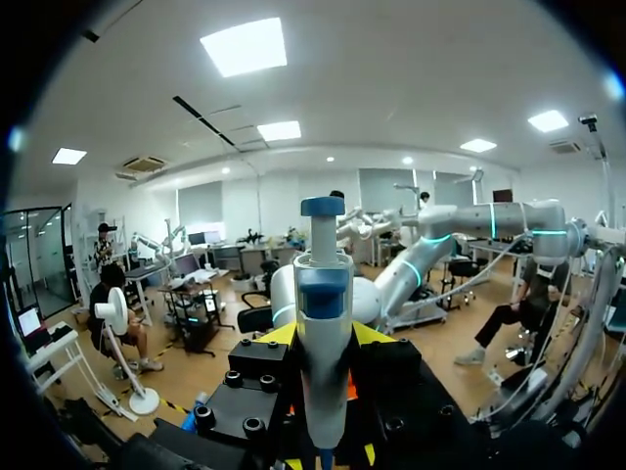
Depth comparison between the spot at (290, 76) and the spot at (455, 164): which is farther?
spot at (455, 164)

The spot at (155, 221) vs the spot at (363, 107): how much deeper into the scene is the first (metres)?
2.11

depth of the spot at (321, 149)
Report lengths in metres.
3.51

For the log: distance between the spot at (321, 149) and the spot at (290, 76) (metres)?
2.08

Are the camera and the spot at (401, 138) separated by more than 2 meters? Return a boolean.
True

Find the depth of the spot at (390, 154). Report lengths in metres.
3.83

